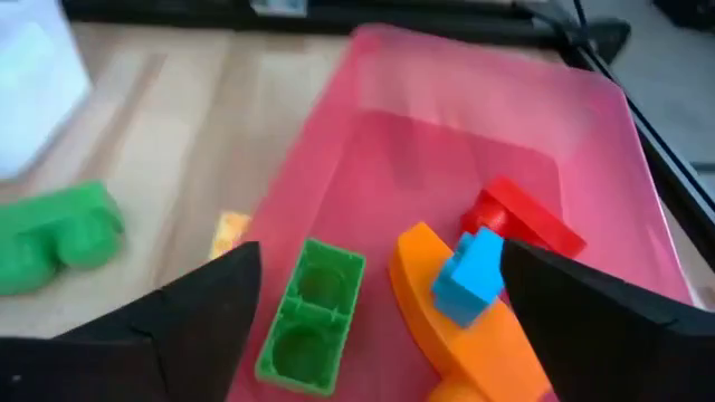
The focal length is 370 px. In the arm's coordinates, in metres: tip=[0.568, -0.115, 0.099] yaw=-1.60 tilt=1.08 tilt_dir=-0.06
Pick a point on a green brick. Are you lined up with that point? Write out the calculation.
Green brick: pixel (311, 322)
Going straight down, the gripper lands at: (366, 363)
Gap right in the picture ≈ -0.026 m
Gap up in the picture ≈ 0.004 m
Picture right, in the arm's axes = (cos(yaw), sin(yaw)) = (cos(-1.60), sin(-1.60)) = (-0.029, -1.000)
Picture up, in the arm's axes = (-sin(yaw), cos(yaw)) = (1.000, -0.029)
Move = gap right · picture right + gap up · picture up = -0.026 · (-0.029, -1.000) + 0.004 · (1.000, -0.029) = (0.005, 0.026) m
New position = tip + move = (0.568, -0.115) + (0.005, 0.026) = (0.573, -0.089) m
Distance to move = √(0.005² + 0.026²) = 0.026 m
Lined up (within 0.02 m)? 0.026 ≥ 0.02, so no
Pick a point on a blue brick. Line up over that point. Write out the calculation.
Blue brick: pixel (469, 268)
Going straight down, the gripper lands at: (366, 363)
Gap right in the picture ≈ 0.038 m
Gap up in the picture ≈ 0.018 m
Picture right, in the arm's axes = (cos(yaw), sin(yaw)) = (cos(-1.60), sin(-1.60)) = (-0.029, -1.000)
Picture up, in the arm's axes = (-sin(yaw), cos(yaw)) = (1.000, -0.029)
Move = gap right · picture right + gap up · picture up = 0.038 · (-0.029, -1.000) + 0.018 · (1.000, -0.029) = (0.017, -0.039) m
New position = tip + move = (0.568, -0.115) + (0.017, -0.039) = (0.585, -0.154) m
Distance to move = √(0.017² + (-0.039)²) = 0.043 m
Lined up before the move (within 0.02 m)? 0.043 ≥ 0.02, so no
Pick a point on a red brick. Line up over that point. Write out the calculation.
Red brick: pixel (520, 218)
Going straight down, the gripper lands at: (366, 363)
Gap right in the picture ≈ 0.088 m
Gap up in the picture ≈ 0.071 m
Picture right, in the arm's axes = (cos(yaw), sin(yaw)) = (cos(-1.60), sin(-1.60)) = (-0.029, -1.000)
Picture up, in the arm's axes = (-sin(yaw), cos(yaw)) = (1.000, -0.029)
Move = gap right · picture right + gap up · picture up = 0.088 · (-0.029, -1.000) + 0.071 · (1.000, -0.029) = (0.068, -0.090) m
New position = tip + move = (0.568, -0.115) + (0.068, -0.090) = (0.636, -0.205) m
Distance to move = √(0.068² + (-0.090)²) = 0.113 m
Lined up before the move (within 0.02 m)? 0.113 ≥ 0.02, so no
